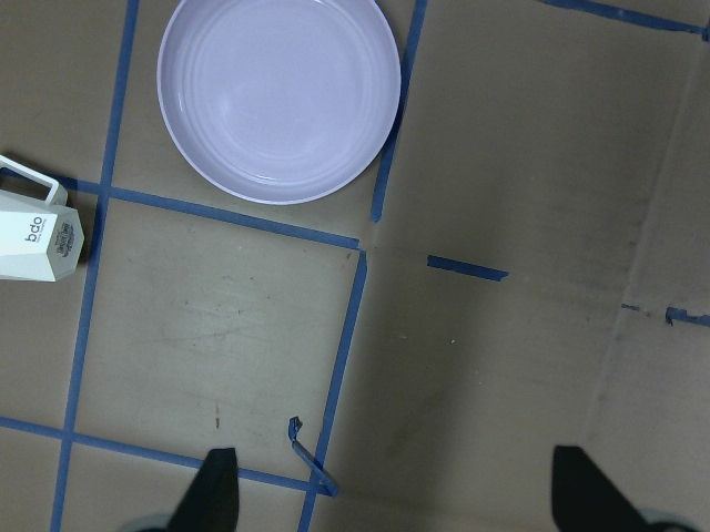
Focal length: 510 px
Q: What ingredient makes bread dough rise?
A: Yeast
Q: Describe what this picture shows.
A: A pale lavender plate and a white angular mug sit on a brown surface marked with strips of blue tape, with dark gripper fingers at the bottom edge.
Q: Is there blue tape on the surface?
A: Yes, there is.
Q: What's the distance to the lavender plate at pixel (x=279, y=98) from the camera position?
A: 441 mm
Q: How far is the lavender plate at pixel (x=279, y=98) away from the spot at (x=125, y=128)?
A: 139 mm
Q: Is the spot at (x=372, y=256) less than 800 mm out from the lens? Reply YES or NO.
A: YES
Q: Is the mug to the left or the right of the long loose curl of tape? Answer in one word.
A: Left
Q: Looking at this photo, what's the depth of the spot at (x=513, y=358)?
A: 477 mm
